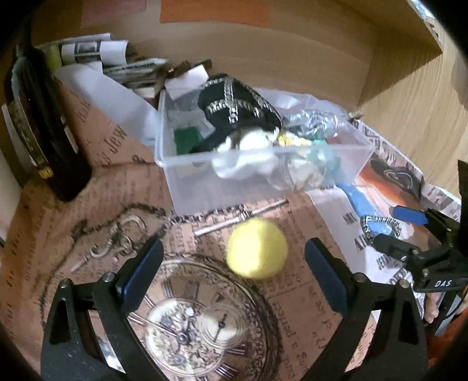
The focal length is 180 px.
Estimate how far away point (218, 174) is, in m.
0.139
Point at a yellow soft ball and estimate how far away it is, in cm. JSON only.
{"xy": [257, 246], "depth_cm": 12.0}
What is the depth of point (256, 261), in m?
0.116
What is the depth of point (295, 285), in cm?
12.9
